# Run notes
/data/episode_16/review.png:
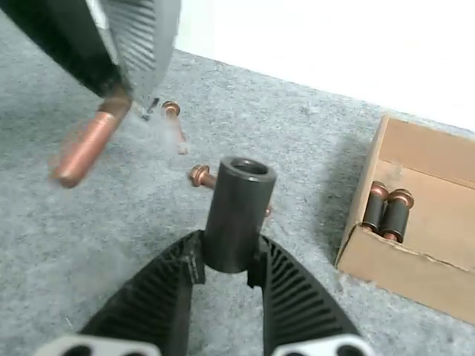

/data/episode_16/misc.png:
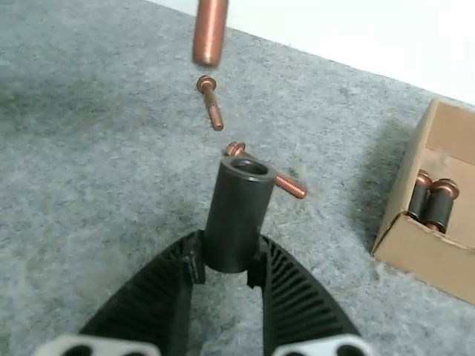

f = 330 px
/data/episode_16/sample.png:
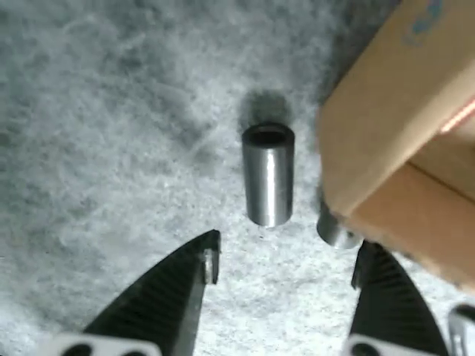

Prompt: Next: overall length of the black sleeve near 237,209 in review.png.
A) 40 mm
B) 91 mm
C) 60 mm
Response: A

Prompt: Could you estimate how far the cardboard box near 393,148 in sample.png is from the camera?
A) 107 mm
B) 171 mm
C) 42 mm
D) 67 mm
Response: D

